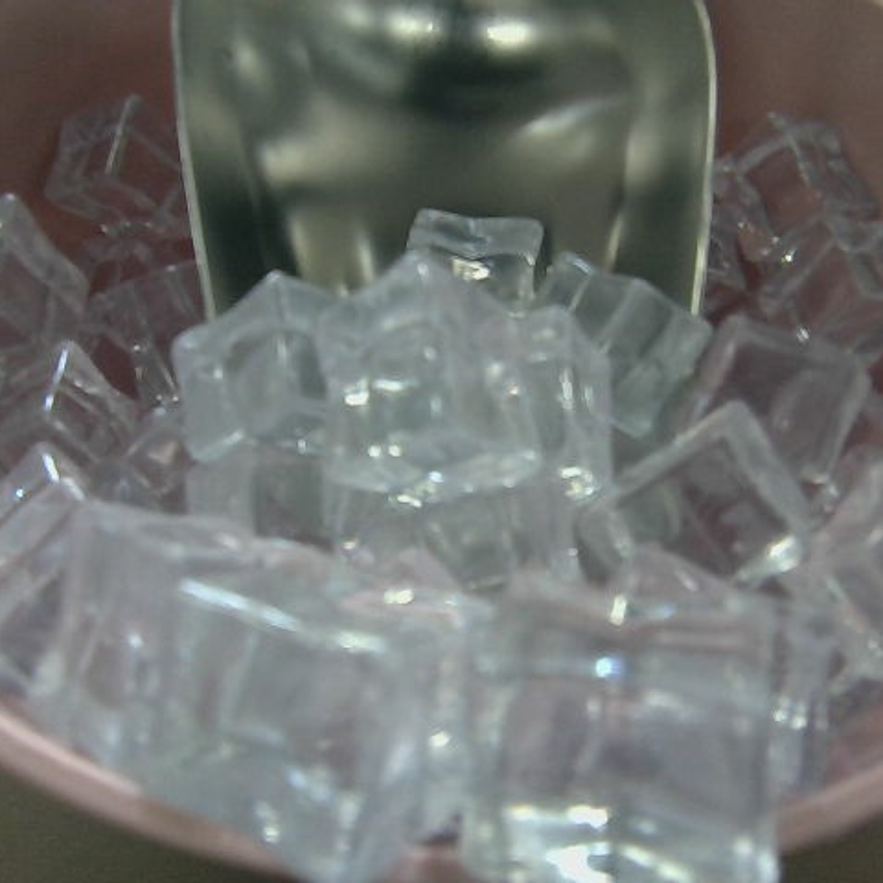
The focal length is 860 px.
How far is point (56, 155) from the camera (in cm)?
17.7
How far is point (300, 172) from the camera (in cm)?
17.4
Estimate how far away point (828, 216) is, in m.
0.169
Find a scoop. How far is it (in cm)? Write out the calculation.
Position in the image: (335, 118)
Opposite edges: (183, 155), (710, 155)
Span in pixels = 710 − 183 = 527 px
Real span ≈ 10.5 cm
Depth = focal length × real span ÷ span in pixels = 860 × 10.5 ÷ 527 = 17.1 cm
